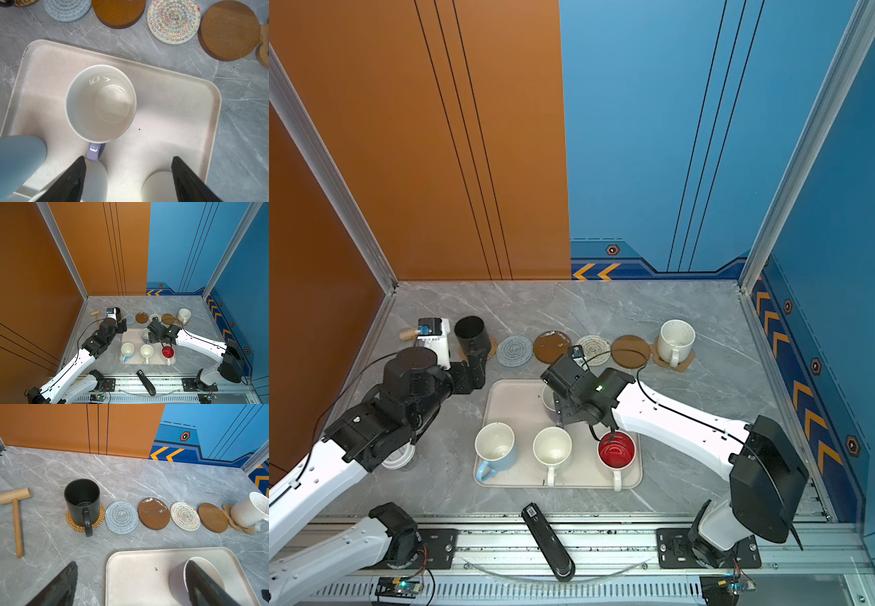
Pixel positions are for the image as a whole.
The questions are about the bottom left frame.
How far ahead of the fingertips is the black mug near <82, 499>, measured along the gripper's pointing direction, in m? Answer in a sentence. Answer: The fingertips would draw even with the black mug near <82, 499> after a forward move of 0.276 m.
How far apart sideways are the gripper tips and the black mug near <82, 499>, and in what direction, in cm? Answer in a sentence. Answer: The sideways correction needed to align the end effector with the black mug near <82, 499> is 14.3 cm to the left.
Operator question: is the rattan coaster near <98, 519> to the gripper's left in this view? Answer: yes
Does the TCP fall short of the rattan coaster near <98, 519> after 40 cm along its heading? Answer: no
